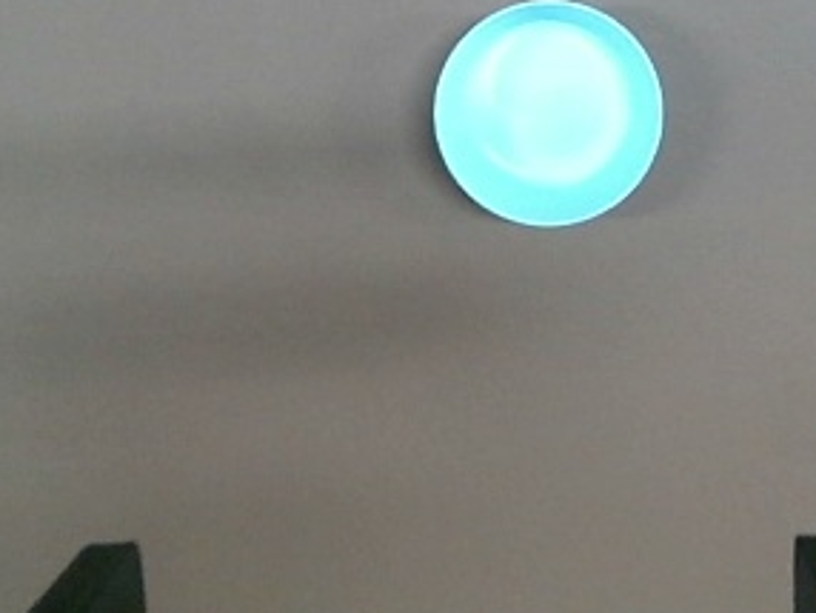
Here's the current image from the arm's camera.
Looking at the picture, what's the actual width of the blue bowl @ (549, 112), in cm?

12.2

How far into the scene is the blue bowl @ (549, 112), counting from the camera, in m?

0.599

